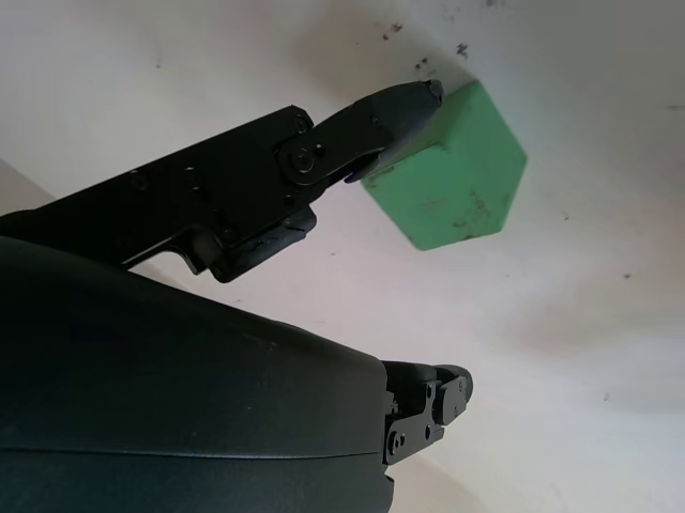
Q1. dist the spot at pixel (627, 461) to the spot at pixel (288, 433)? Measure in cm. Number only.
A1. 41.0

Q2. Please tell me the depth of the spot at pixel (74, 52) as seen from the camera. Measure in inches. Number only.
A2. 11.9

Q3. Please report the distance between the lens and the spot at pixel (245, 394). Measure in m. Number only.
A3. 0.065

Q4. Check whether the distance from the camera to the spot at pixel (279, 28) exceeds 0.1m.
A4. yes

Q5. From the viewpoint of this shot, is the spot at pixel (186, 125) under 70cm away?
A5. yes

